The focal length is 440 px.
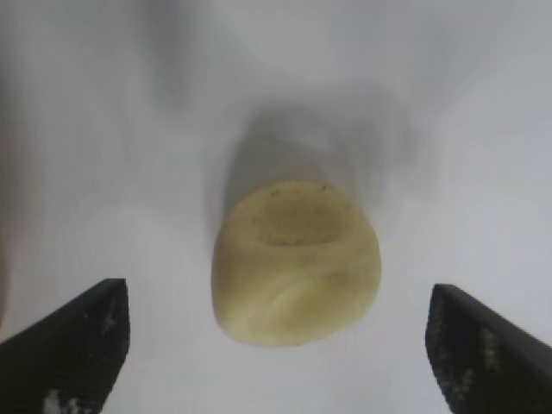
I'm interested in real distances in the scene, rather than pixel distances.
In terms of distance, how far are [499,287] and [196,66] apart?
0.473ft

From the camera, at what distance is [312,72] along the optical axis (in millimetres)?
164

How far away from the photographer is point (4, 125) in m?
0.187

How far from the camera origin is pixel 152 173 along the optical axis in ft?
0.598

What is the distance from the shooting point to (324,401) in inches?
7.66

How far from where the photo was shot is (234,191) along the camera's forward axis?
0.586 feet

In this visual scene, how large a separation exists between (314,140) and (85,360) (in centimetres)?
10.8

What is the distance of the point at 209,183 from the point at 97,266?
6.5 centimetres

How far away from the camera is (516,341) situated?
8.9cm

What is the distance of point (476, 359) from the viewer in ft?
0.318

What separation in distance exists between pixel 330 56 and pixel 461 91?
0.157 ft

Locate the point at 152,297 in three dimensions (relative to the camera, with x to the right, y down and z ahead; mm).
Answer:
(-56, 45, 195)

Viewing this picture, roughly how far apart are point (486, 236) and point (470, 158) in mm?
31

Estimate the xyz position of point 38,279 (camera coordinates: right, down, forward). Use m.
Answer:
(-0.109, 0.038, 0.202)

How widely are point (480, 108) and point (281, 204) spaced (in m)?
0.078

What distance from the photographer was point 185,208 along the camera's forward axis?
0.184m

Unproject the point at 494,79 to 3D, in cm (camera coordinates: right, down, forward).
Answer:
(7.4, -4.0, 15.4)

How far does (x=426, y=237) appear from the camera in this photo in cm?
17.2
